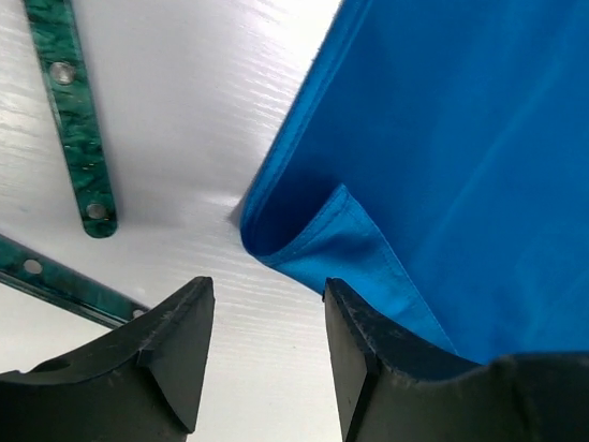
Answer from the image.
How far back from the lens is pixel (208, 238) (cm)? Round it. Estimated at 17 centimetres.
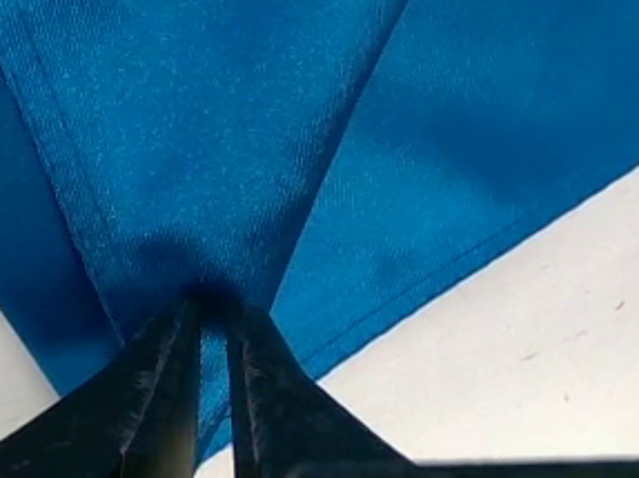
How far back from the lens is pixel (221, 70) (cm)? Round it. Estimated at 15 centimetres.
